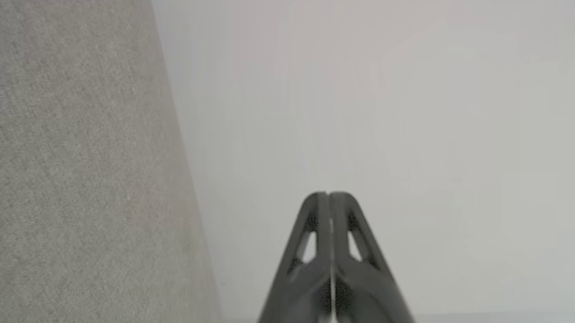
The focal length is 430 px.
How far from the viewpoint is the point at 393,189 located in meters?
0.700

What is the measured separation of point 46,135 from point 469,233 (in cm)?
68.9

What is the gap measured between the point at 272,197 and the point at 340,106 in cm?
20.2

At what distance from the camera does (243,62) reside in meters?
0.597

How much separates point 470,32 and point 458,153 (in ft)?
0.628

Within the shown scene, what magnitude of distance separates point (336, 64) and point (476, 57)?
0.624 feet

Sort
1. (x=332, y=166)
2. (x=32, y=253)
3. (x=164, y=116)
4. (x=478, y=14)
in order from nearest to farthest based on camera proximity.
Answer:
(x=32, y=253) → (x=164, y=116) → (x=478, y=14) → (x=332, y=166)

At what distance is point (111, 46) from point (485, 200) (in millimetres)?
617

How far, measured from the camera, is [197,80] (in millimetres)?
617

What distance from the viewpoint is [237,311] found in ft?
2.966

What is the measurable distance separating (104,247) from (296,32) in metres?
0.382

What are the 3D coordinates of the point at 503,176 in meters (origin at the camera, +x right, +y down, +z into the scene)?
(0.345, 0.025, 0.670)

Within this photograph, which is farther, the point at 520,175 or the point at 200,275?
the point at 520,175

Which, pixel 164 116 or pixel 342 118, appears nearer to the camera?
pixel 164 116

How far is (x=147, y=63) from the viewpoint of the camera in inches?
14.01

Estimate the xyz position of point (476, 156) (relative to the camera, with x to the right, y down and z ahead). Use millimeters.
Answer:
(293, -8, 653)

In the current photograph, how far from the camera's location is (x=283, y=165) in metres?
0.690

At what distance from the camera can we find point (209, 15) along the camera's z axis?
0.562 m

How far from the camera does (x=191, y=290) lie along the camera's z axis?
1.445ft

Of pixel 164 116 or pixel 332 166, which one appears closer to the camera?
pixel 164 116

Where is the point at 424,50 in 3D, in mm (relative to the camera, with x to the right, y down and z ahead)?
(183, -150, 563)

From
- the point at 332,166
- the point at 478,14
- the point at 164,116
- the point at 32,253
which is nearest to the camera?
the point at 32,253

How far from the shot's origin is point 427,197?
0.705 meters
